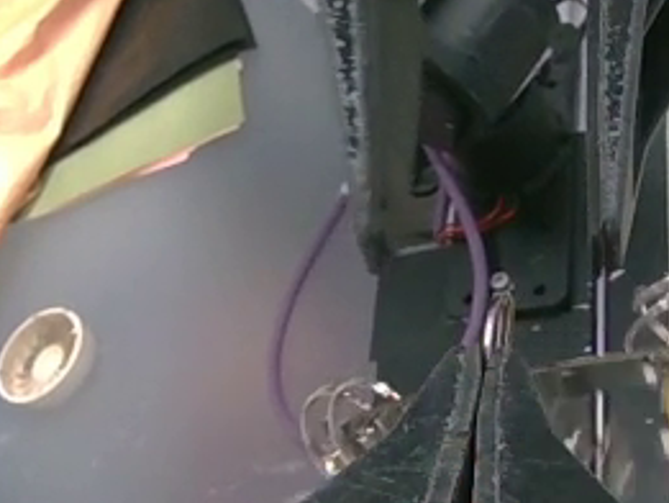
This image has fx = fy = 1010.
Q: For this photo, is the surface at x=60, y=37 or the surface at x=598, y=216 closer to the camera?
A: The surface at x=598, y=216.
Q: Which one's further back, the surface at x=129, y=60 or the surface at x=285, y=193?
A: The surface at x=129, y=60.
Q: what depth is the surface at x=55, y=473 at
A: 627 millimetres.
